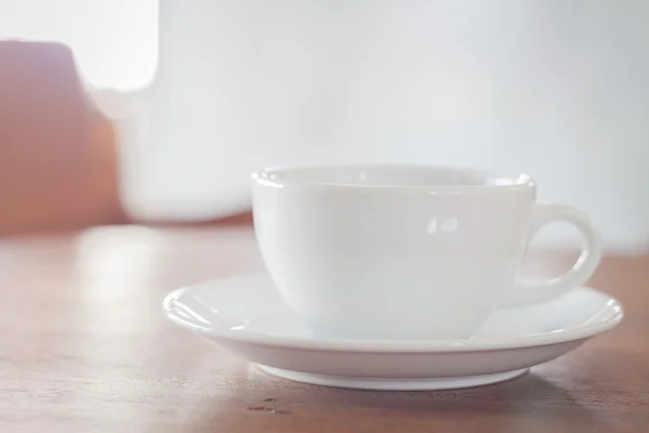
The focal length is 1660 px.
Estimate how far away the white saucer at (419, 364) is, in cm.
48.3
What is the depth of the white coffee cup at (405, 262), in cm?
52.1
